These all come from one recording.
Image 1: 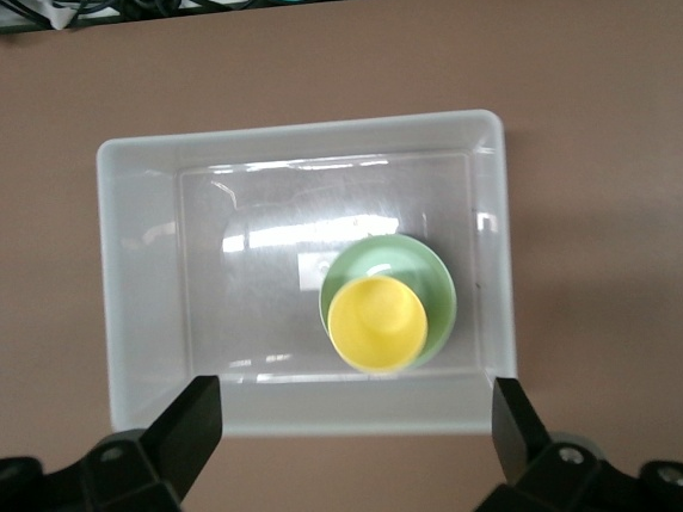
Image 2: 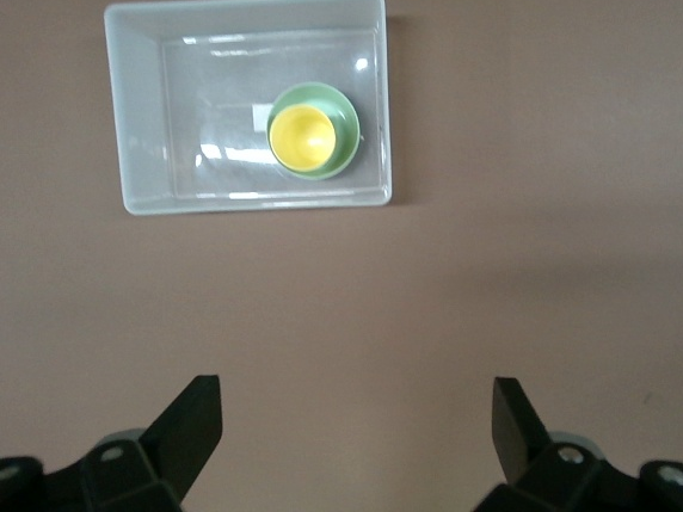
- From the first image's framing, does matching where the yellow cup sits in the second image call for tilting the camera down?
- Yes.
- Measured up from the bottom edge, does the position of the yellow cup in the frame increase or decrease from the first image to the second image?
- Increase.
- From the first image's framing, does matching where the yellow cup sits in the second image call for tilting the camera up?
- No.
